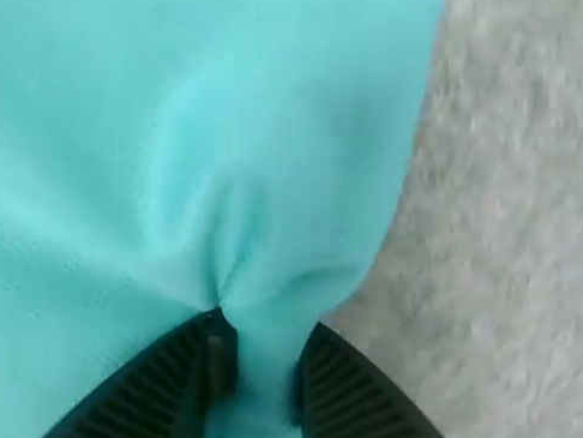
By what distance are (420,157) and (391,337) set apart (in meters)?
0.054

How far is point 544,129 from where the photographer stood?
16.6 centimetres

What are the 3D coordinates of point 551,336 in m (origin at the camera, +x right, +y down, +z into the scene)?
(0.091, 0.041, 0.192)

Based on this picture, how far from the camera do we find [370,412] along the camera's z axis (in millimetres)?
92

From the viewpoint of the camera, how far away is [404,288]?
6.21 inches

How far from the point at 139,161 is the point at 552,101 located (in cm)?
12.4

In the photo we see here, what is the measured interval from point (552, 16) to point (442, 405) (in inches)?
4.86

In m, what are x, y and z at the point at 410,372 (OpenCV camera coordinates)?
(0.037, 0.047, 0.168)

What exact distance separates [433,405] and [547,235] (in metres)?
0.066

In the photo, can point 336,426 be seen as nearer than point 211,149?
Yes

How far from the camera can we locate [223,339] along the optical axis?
0.112m

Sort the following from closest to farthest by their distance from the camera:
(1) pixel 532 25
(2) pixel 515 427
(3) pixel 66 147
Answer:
(3) pixel 66 147 < (1) pixel 532 25 < (2) pixel 515 427

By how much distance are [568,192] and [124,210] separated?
0.464 feet

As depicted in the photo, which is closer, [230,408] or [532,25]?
[230,408]

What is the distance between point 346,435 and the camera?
87 mm

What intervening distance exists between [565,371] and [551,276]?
42 millimetres

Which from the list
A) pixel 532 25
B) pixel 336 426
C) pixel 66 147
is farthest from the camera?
pixel 532 25

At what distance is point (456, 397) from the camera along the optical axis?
18.0 centimetres

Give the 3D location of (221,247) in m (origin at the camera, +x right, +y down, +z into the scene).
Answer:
(-0.015, 0.006, 0.118)

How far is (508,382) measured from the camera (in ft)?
0.616

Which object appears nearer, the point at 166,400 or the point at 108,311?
the point at 166,400

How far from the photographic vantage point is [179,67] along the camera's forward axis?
113mm

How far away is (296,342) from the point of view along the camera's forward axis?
0.384 ft
